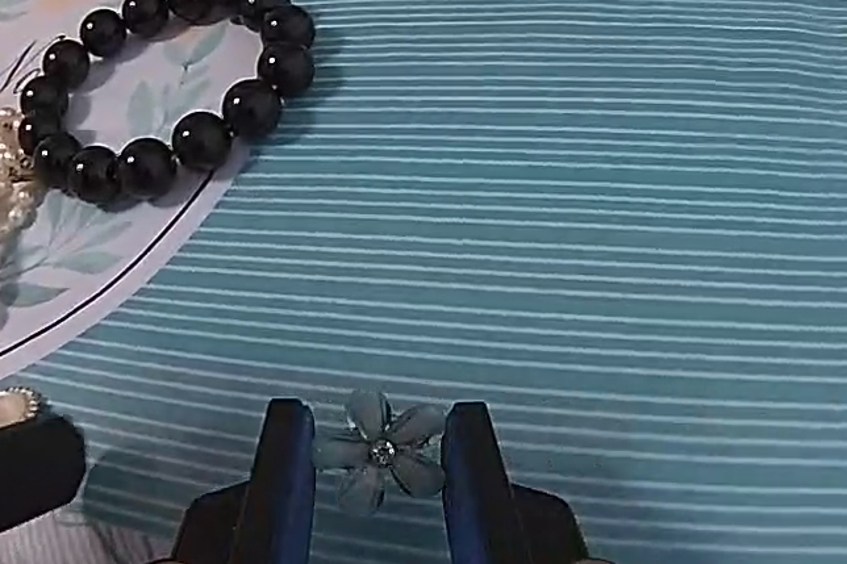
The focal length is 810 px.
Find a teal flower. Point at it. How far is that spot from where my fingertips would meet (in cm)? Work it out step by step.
Where the fingertips would meet: pixel (380, 458), depth ≈ 12.9 cm
Teal flower: pixel (384, 448), depth ≈ 15.0 cm
Ahead = object depth − fingertip depth = 15.0 − 12.9 = 2.1 cm
Right of the fingertips ≈ 0.1 cm
Down from the fingertips ≈ 0.4 cm
Distance = √(ahead² + right² + down²) = √(2.1² + 0.1² + 0.4²) = 2.1 cm
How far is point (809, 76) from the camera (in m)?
0.18
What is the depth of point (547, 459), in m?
0.14
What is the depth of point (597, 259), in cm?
16.5
